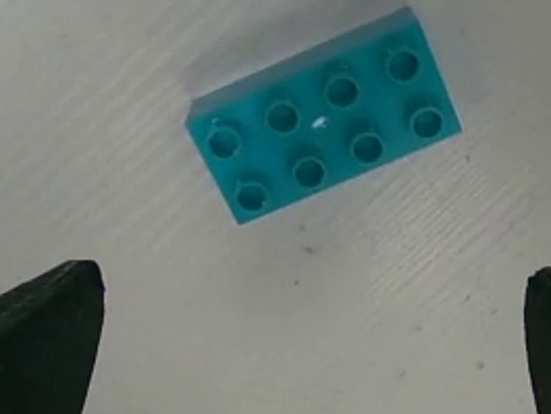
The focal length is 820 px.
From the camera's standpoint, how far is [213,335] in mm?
251

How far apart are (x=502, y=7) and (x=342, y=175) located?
0.200 ft

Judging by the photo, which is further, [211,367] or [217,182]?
[211,367]

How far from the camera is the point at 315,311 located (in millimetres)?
247

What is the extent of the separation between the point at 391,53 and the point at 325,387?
0.116 metres

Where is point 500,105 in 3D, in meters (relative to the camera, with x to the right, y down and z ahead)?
(0.062, -0.028, 0.219)

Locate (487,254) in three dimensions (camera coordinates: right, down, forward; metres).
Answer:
(0.063, 0.014, 0.238)

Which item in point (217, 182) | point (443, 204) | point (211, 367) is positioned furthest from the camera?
point (211, 367)

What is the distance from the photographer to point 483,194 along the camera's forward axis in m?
0.230

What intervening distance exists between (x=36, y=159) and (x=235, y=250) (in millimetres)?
61

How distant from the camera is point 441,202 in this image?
0.759 ft

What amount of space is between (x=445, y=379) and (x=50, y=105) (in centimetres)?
14.5

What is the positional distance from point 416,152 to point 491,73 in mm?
30

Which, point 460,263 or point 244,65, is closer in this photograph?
point 244,65

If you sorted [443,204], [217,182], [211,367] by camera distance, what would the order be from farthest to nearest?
[211,367] > [443,204] > [217,182]

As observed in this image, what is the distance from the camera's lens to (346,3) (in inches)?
8.19

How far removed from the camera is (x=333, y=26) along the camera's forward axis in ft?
0.691

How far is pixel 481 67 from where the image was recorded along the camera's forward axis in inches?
8.44

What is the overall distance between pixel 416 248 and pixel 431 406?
58 mm

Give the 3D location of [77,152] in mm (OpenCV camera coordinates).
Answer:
(-53, -15, 226)

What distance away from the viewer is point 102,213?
0.234m

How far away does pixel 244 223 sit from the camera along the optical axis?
0.213 metres
